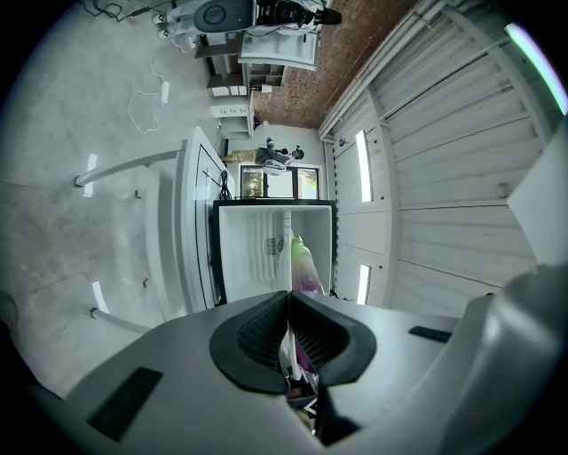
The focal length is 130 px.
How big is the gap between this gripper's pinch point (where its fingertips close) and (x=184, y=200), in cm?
34.4

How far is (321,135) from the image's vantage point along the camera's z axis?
10.559 ft

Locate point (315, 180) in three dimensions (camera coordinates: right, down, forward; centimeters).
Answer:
(81.2, -128.3, 372.6)

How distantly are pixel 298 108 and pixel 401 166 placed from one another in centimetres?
260.2

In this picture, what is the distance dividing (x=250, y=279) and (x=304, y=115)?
3828 millimetres

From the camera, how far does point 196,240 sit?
33.8cm

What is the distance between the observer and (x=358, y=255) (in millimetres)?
2622

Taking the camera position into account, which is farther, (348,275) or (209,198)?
(348,275)

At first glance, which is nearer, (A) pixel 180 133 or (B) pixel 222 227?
(B) pixel 222 227

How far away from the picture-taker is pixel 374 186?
7.042 ft

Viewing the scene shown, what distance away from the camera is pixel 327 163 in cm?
348.3

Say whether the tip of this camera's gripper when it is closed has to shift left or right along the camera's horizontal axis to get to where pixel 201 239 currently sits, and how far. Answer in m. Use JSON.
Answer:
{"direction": "left", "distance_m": 0.270}

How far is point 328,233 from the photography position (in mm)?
528

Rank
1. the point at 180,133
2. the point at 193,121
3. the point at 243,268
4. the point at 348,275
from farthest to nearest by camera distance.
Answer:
the point at 348,275 > the point at 193,121 > the point at 180,133 > the point at 243,268

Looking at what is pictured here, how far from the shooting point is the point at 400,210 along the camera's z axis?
165.2cm

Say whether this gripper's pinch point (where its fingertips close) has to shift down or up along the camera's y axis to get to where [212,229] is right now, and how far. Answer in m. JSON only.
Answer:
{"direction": "up", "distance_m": 0.037}

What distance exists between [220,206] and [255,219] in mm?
255

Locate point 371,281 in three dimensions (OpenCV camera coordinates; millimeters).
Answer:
(1596, 1067, 2202)

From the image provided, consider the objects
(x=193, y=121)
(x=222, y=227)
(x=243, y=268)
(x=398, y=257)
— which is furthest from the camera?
(x=398, y=257)

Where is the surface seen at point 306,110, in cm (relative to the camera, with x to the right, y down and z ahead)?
(46.8, -279.1, 266.8)

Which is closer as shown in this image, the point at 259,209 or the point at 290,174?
the point at 259,209

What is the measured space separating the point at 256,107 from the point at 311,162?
76.82 inches

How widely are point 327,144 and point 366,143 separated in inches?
76.16

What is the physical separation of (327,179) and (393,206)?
2145mm

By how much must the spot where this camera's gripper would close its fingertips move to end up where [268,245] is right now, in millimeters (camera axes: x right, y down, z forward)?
(-105, 52, 570)

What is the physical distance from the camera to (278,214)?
0.684m

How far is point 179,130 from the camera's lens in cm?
110.9
